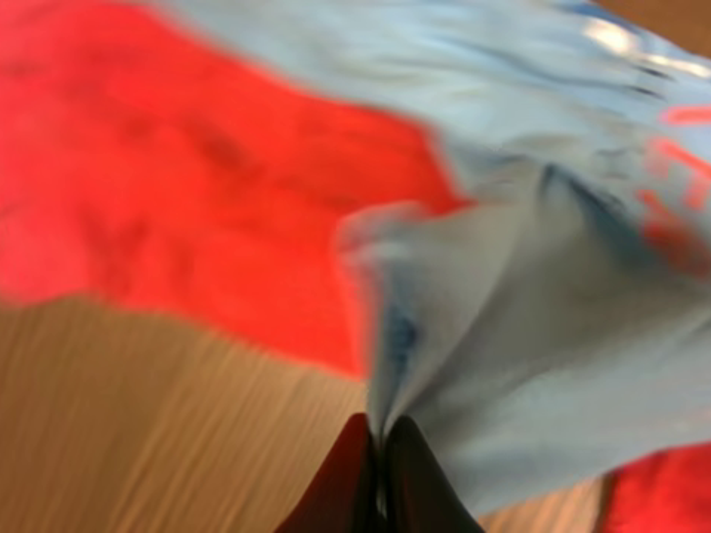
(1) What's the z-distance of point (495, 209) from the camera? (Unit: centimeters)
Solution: 26.3 centimetres
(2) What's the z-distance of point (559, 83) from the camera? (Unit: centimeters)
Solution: 25.1 centimetres
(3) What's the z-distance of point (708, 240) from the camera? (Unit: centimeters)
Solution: 23.9 centimetres
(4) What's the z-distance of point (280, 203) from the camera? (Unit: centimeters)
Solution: 28.8 centimetres
